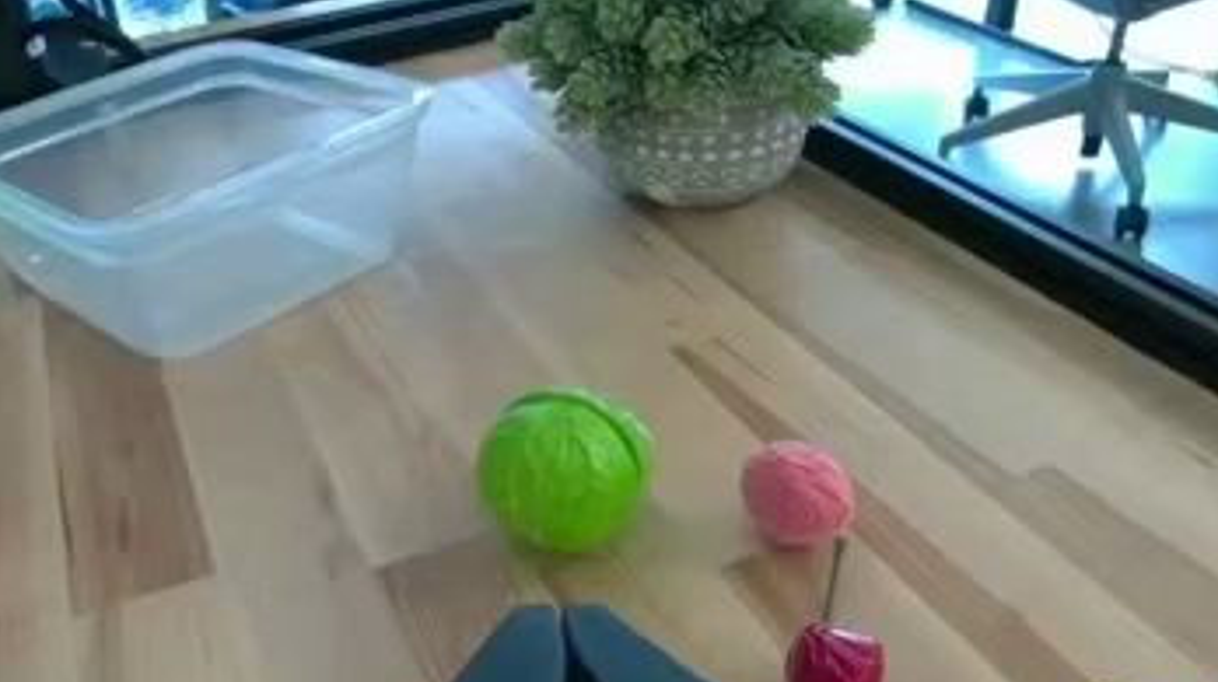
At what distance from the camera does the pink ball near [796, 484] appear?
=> 31.7 centimetres
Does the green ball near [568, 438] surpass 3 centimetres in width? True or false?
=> true
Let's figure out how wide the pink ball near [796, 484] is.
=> 3.0 centimetres
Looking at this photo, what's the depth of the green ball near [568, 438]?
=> 32.0 centimetres
